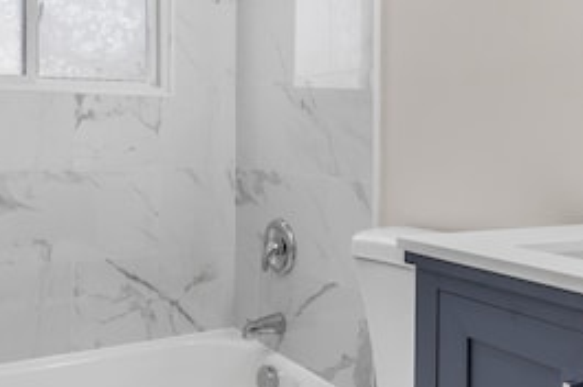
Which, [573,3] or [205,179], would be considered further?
[205,179]

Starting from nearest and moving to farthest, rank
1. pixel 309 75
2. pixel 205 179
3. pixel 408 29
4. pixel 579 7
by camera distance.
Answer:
pixel 579 7 < pixel 408 29 < pixel 309 75 < pixel 205 179

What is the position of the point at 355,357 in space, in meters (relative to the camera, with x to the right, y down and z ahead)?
(0.17, 0.45, 1.92)

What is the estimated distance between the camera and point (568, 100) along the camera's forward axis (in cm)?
141

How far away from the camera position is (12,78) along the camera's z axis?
2076 millimetres

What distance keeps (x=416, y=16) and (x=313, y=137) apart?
0.52 m

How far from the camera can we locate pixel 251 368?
234 cm

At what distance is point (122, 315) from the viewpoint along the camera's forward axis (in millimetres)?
2314

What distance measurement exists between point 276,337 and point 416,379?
1218 mm

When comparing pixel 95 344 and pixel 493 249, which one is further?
pixel 95 344

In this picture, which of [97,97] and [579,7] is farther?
[97,97]

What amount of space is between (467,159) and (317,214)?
575 millimetres

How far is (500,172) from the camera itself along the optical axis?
5.09ft

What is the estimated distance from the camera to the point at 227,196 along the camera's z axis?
98.3 inches

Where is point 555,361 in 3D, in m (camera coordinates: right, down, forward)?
(0.33, 0.21, 0.89)

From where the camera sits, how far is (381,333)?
5.14 feet

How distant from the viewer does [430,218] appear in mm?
1734

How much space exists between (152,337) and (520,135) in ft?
4.87

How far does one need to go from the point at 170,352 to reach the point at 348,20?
1.30 m

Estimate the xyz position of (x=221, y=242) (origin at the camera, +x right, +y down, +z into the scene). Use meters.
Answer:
(-0.27, 0.18, 2.49)

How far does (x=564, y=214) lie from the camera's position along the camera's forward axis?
142 cm

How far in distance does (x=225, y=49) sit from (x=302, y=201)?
0.71 meters

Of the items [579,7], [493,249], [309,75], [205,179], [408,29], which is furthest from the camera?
[205,179]
